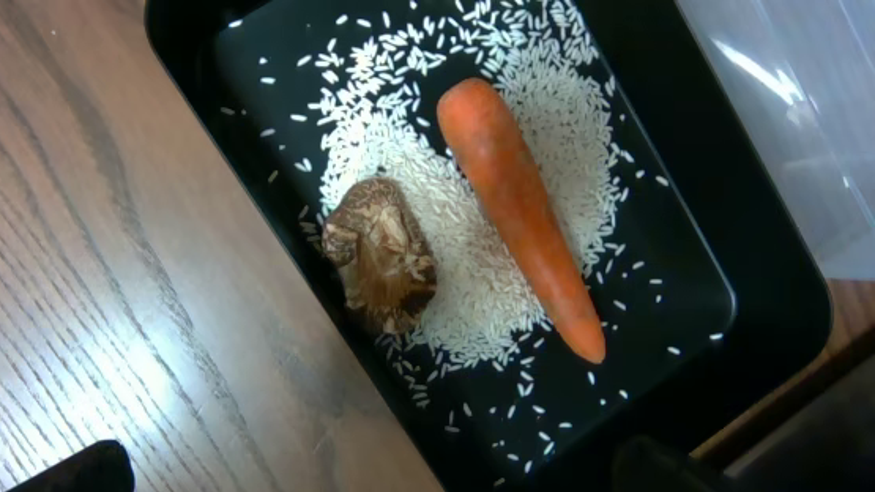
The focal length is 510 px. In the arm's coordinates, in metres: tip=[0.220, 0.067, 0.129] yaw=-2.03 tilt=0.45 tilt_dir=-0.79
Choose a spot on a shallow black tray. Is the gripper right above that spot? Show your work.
Shallow black tray: at (743, 290)
Where the gripper would land: (324, 346)
Gap right in the image ≈ 0.206 m
Gap up in the image ≈ 0.027 m
Image right, in the arm's axes = (cos(yaw), sin(yaw)) = (cos(-2.03), sin(-2.03)) = (-0.443, -0.896)
Image up, in the arm's axes = (-sin(yaw), cos(yaw)) = (0.896, -0.443)
Move = gap right · image right + gap up · image up = 0.206 · (-0.443, -0.896) + 0.027 · (0.896, -0.443) = (-0.067, -0.197) m
Goal = tip + move = (0.220, 0.067) + (-0.067, -0.197) = (0.153, -0.130) m
Distance to move = √((-0.067)² + (-0.197)²) = 0.208 m
Lined up (within 0.02 m)? 0.208 ≥ 0.02, so no
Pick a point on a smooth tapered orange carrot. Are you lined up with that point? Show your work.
Smooth tapered orange carrot: at (481, 128)
Where the gripper would land: (324, 346)
Gap right in the image ≈ 0.061 m
Gap up in the image ≈ 0.094 m
Image right, in the arm's axes = (cos(yaw), sin(yaw)) = (cos(-2.03), sin(-2.03)) = (-0.443, -0.896)
Image up, in the arm's axes = (-sin(yaw), cos(yaw)) = (0.896, -0.443)
Move = gap right · image right + gap up · image up = 0.061 · (-0.443, -0.896) + 0.094 · (0.896, -0.443) = (0.057, -0.096) m
Goal = tip + move = (0.220, 0.067) + (0.057, -0.096) = (0.277, -0.029) m
Distance to move = √(0.057² + (-0.096)²) = 0.112 m
Lined up (within 0.02 m)? 0.112 ≥ 0.02, so no
